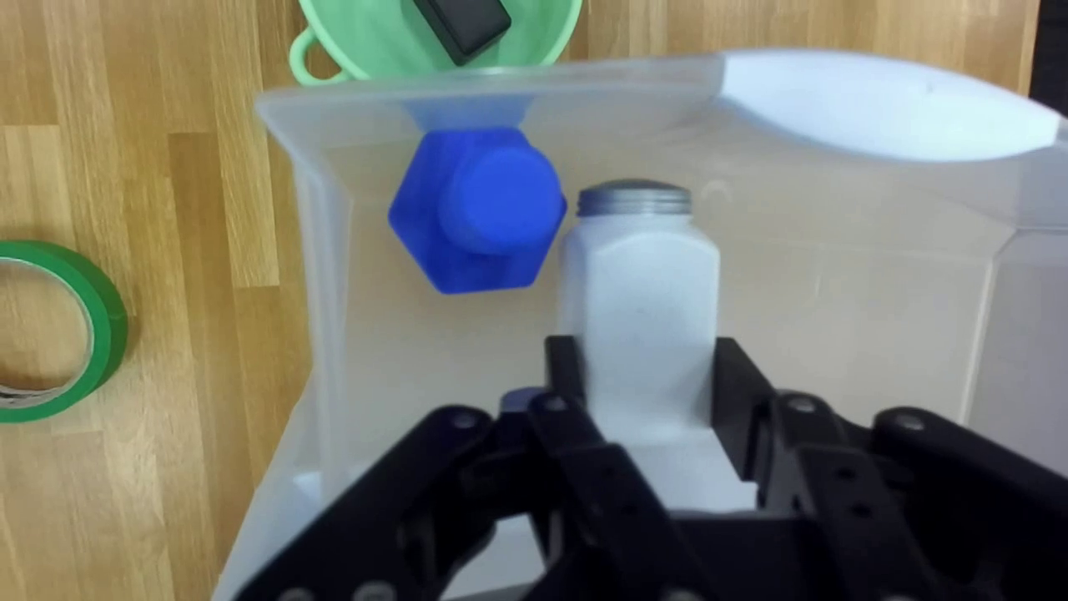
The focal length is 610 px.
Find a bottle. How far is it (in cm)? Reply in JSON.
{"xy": [639, 289], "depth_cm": 15.3}
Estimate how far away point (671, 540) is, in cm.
7.9
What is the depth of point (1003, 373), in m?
0.224
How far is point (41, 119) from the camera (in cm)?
34.1
